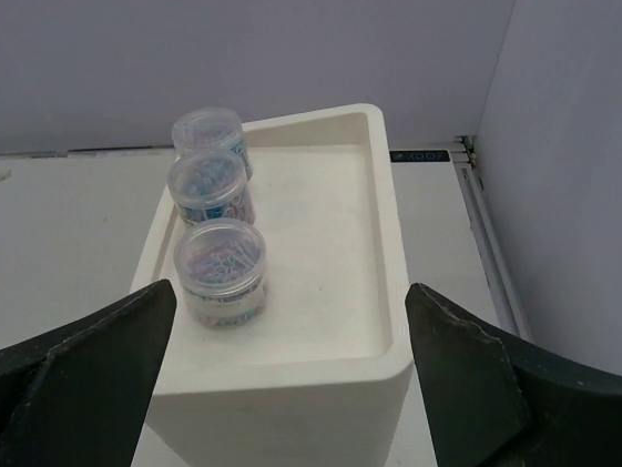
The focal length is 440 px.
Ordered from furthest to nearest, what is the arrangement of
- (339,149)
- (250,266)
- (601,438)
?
(339,149) → (250,266) → (601,438)

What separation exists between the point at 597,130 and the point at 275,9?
47.0cm

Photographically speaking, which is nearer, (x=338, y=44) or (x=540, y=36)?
(x=540, y=36)

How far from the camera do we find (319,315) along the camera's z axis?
0.301 m

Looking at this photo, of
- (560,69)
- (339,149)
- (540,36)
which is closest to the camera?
(339,149)

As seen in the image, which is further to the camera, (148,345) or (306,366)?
(306,366)

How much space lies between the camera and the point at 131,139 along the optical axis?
0.848 metres

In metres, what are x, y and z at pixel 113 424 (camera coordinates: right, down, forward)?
(-0.048, 0.047, 0.104)

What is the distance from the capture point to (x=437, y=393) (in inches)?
4.58

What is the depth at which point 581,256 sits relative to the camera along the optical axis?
0.477 meters

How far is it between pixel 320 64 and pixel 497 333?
27.39 inches

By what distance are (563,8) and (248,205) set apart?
0.449 meters

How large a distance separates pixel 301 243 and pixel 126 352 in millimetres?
238

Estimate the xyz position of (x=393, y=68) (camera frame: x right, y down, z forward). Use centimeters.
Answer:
(13.6, -27.4, 72.7)

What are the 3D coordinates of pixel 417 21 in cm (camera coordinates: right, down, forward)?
(16.3, -32.4, 66.9)

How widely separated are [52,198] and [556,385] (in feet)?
2.802

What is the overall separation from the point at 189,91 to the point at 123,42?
4.91 inches

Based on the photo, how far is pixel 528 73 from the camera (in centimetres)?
59.8

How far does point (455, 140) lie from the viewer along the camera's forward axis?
2.723ft

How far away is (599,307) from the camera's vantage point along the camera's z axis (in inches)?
17.50

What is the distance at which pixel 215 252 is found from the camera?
283mm

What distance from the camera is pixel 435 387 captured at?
117 mm

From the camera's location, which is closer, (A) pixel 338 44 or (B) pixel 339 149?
(B) pixel 339 149
